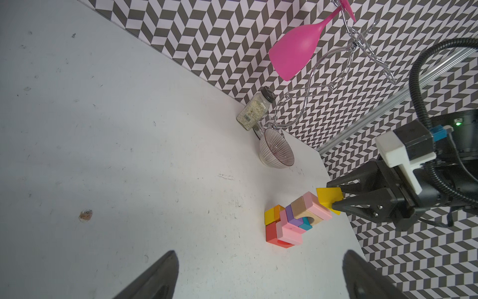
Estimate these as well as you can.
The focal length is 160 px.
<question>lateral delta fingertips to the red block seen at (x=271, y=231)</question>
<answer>Right 2.9cm</answer>
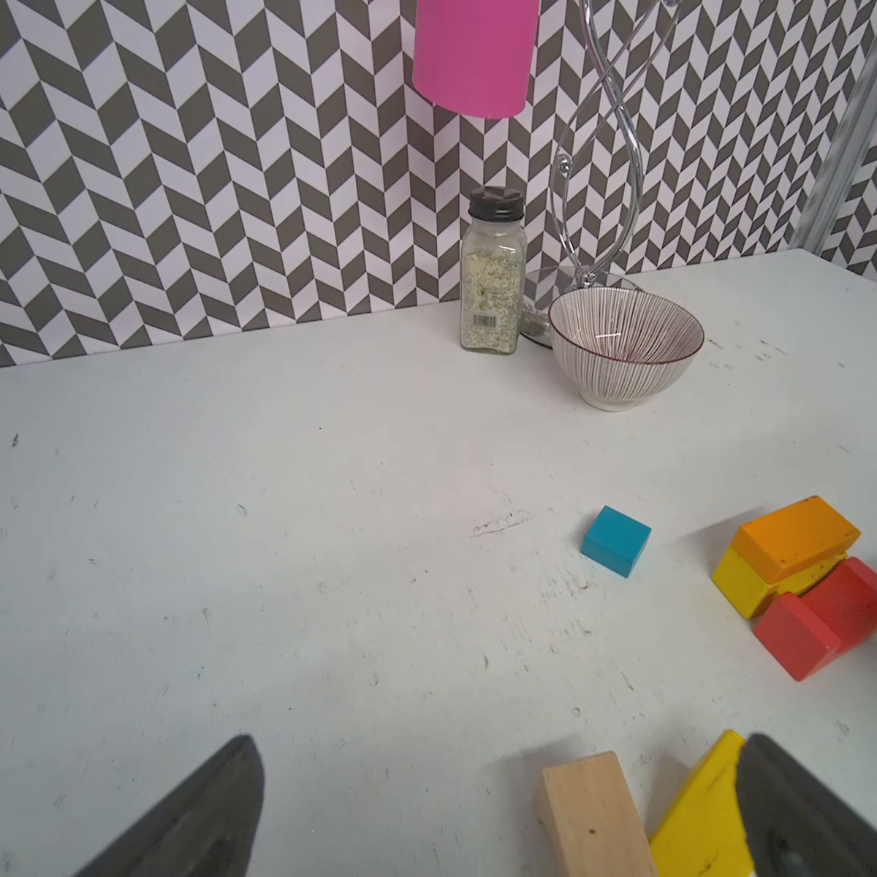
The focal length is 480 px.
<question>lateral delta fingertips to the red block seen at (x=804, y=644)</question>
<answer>Right 14.9cm</answer>
